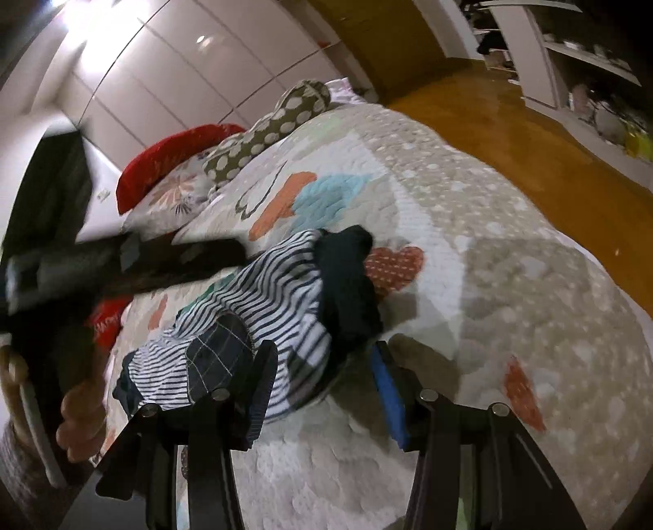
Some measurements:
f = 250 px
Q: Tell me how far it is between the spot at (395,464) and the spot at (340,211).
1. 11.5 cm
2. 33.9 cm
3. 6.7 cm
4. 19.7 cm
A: 4
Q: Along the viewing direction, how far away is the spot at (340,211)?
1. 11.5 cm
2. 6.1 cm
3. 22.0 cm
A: 3
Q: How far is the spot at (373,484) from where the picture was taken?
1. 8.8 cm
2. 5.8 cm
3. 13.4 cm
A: 1
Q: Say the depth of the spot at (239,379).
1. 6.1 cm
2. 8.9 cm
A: 2
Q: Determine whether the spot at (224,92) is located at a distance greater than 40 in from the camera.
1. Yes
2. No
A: 1
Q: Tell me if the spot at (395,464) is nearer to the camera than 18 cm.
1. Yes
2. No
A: 1
